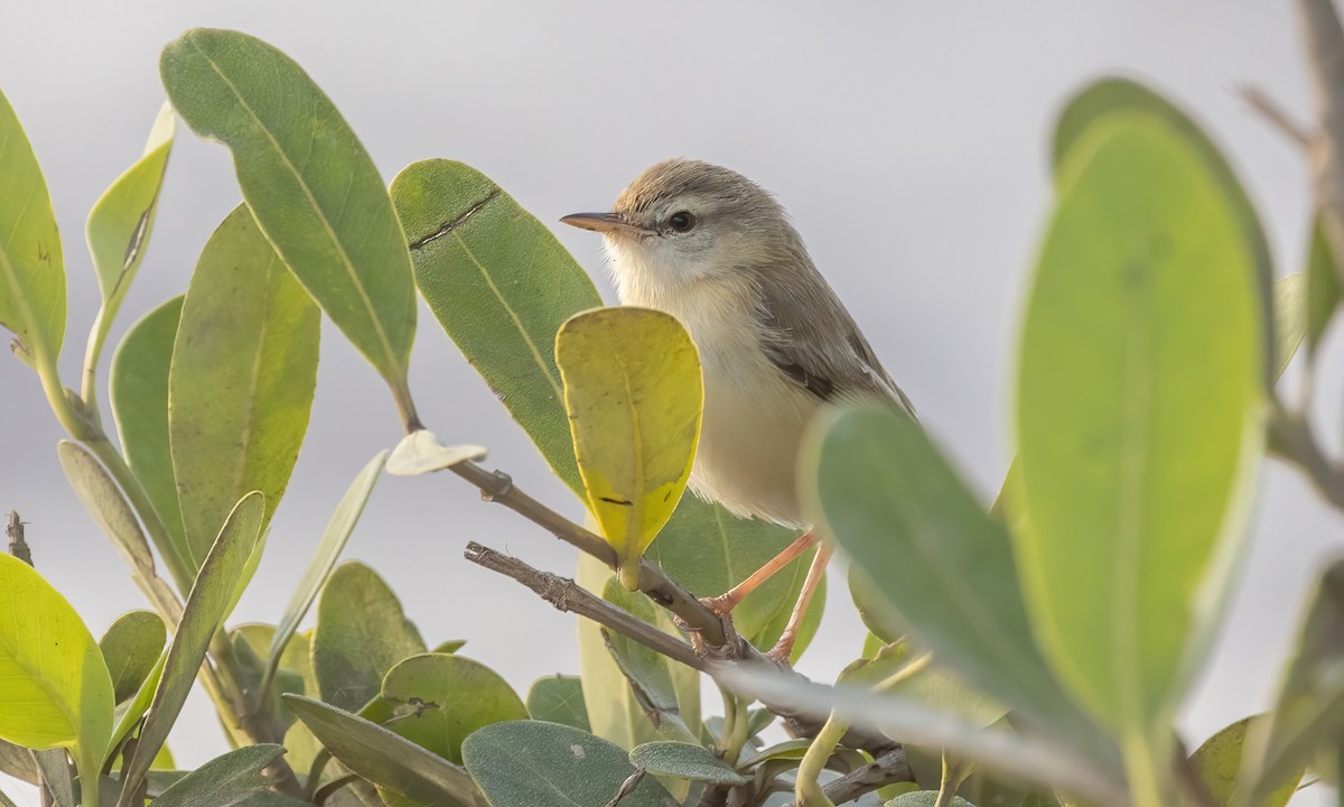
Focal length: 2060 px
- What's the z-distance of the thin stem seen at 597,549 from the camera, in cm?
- About 31.1 cm
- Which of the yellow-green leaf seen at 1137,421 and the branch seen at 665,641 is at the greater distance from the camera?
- The branch
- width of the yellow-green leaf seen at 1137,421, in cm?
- About 2.4 cm
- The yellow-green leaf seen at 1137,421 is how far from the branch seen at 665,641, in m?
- About 0.139 m
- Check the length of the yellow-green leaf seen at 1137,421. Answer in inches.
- About 2.6 in
